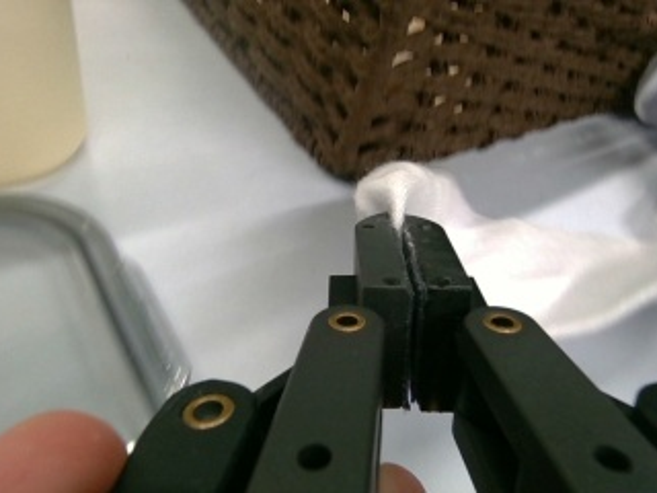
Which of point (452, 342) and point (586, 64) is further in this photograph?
point (586, 64)

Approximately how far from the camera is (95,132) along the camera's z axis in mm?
161

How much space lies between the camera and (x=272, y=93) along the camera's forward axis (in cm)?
18.6

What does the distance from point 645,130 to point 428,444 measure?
0.866 ft

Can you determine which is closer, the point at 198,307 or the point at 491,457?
the point at 491,457

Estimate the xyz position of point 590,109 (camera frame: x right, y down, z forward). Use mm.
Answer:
(154, -80, 253)

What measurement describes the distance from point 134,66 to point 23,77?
0.277 ft

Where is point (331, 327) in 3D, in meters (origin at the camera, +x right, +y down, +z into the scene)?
(0.001, 0.013, 0.071)

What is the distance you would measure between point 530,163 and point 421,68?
0.331 feet

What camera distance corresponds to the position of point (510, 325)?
0.073 meters

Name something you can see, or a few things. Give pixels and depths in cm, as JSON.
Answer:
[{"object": "basket wall", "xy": [450, 85], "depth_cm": 16.2}]

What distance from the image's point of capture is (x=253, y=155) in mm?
173

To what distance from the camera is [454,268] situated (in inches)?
3.25

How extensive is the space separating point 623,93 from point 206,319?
278 millimetres

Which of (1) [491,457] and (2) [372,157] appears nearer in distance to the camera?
(1) [491,457]

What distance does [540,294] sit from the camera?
0.492 feet

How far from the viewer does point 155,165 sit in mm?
158

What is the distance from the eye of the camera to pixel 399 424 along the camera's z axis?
0.119m
